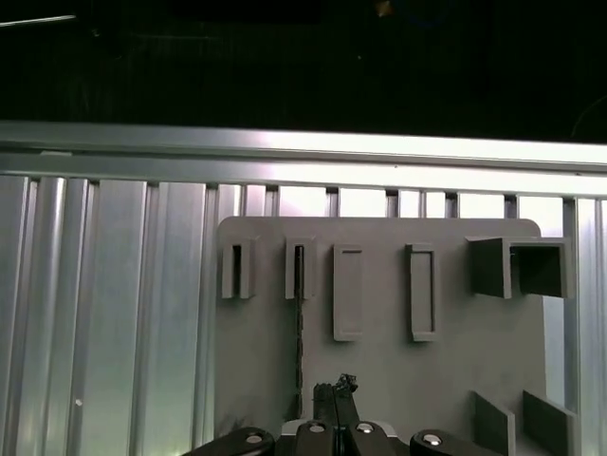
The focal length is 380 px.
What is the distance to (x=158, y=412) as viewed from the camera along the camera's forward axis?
239mm

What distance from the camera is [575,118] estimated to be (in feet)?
3.515

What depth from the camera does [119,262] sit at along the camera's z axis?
0.243 metres

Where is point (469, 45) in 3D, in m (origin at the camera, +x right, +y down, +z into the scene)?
(0.480, -0.541, 1.072)

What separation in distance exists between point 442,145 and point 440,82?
943 mm

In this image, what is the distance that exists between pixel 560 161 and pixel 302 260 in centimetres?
18.9

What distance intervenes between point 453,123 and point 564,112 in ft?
1.091

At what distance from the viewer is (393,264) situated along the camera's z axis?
9.40 inches

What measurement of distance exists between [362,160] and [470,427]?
184mm

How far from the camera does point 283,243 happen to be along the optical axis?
0.786 ft

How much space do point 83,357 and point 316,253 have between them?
164mm

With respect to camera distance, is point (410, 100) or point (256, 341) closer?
point (256, 341)

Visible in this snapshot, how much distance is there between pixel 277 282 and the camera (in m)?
0.238

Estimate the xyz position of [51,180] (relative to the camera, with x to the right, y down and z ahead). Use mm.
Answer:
(-165, -35, 246)

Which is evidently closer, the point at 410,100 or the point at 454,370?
the point at 454,370

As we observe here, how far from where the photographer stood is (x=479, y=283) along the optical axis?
0.756 ft

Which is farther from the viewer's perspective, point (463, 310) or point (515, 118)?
point (515, 118)

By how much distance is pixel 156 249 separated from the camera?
0.244 metres

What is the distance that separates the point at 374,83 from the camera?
1061 mm

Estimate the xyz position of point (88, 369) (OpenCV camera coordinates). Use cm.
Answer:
(-13.8, 8.7, 24.0)

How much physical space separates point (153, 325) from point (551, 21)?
1.356m
